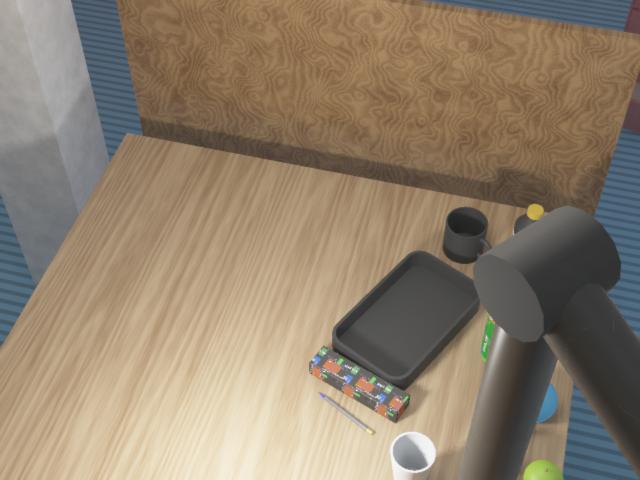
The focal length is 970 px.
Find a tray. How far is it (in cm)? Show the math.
Location: (407, 319)
Opposite edges: (373, 288), (441, 350)
Size in pixels = sqrt((441 - 373)^2 + (350 - 288)^2) = 92 px
Actual size ≈ 18.4 cm
Depth = focal length * actual size / size in pixels = 970 * 18.4 / 92 = 194.0 cm
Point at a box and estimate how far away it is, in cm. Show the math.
Location: (359, 384)
Opposite edges: (313, 357), (404, 410)
Size in pixels = sqrt((404 - 313)^2 + (410 - 357)^2) = 105 px
Actual size ≈ 19.6 cm
Depth = focal length * actual size / size in pixels = 970 * 19.6 / 105 = 181.1 cm
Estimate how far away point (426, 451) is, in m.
1.635
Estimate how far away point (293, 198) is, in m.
2.116
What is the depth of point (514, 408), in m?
1.161
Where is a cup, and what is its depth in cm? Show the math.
Location: (412, 456)
Opposite edges: (391, 456), (434, 456)
Size in pixels = 434 - 391 = 43 px
Actual size ≈ 7.3 cm
Depth = focal length * actual size / size in pixels = 970 * 7.3 / 43 = 164.7 cm
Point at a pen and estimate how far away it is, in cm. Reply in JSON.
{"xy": [347, 414], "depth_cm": 175.5}
